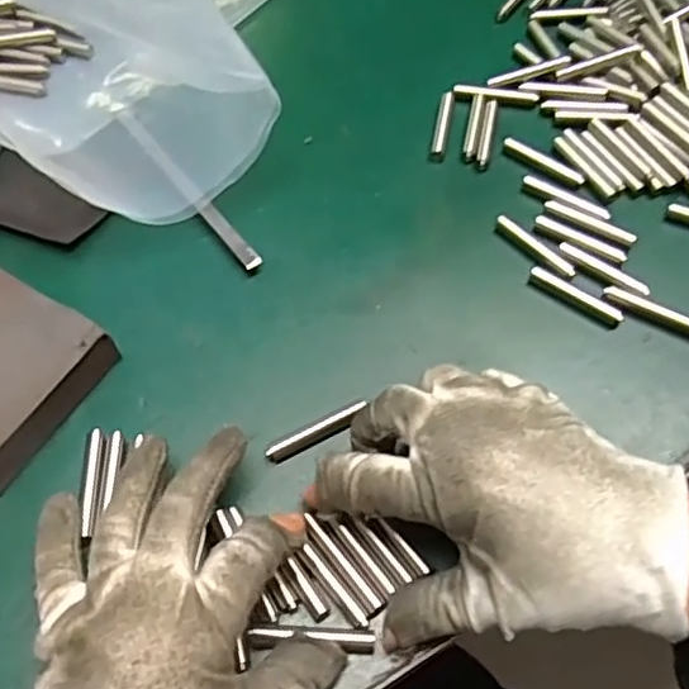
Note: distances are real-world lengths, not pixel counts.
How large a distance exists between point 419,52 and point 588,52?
0.331 feet

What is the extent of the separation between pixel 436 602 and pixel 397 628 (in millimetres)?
19

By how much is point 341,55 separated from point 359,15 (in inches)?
1.57

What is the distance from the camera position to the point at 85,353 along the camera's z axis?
32.6cm

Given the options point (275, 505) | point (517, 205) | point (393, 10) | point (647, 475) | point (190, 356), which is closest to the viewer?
point (647, 475)

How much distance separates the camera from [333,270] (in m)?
0.376

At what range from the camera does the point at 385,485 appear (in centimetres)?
26.7

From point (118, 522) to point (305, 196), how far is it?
205mm

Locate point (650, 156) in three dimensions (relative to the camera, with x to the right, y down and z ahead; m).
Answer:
(0.166, -0.102, 0.403)

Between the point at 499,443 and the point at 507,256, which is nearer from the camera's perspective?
the point at 499,443

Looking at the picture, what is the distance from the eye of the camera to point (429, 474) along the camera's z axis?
26.1 cm

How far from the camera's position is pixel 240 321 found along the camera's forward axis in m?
0.362

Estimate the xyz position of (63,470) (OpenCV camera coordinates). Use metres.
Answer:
(-0.123, 0.056, 0.325)

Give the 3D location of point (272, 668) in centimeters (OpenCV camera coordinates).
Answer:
(-2.5, 11.3, 25.4)

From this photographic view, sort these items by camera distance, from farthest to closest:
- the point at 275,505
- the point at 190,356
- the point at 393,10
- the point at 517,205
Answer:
the point at 393,10 > the point at 517,205 > the point at 190,356 > the point at 275,505

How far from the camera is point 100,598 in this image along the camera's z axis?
0.841 feet

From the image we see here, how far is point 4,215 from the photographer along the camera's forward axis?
39.3cm

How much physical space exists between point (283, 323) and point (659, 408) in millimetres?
179

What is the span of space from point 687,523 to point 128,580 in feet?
0.619

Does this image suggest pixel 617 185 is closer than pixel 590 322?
No

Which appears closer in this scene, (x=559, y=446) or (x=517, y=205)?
(x=559, y=446)

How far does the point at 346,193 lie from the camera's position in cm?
40.4

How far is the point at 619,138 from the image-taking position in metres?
0.411
